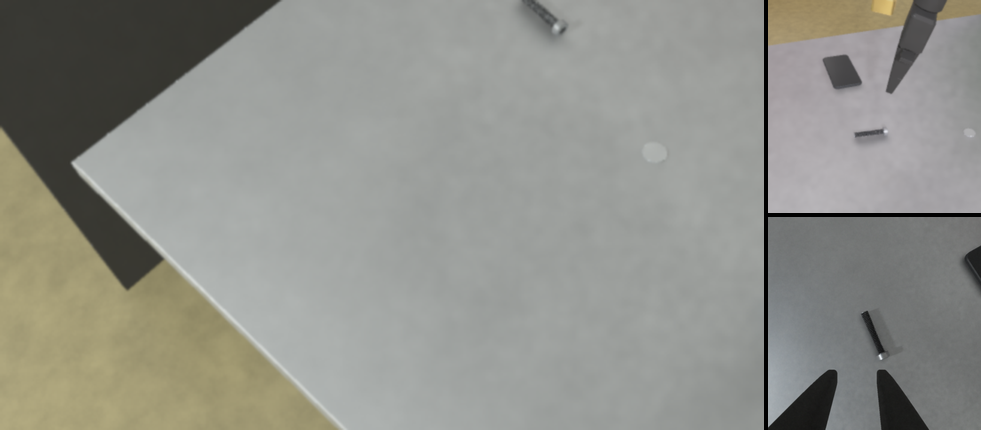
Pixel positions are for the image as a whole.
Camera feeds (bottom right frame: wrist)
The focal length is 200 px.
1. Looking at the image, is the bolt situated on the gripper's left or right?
I'd say right.
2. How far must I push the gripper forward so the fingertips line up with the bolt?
Something like 143 mm.
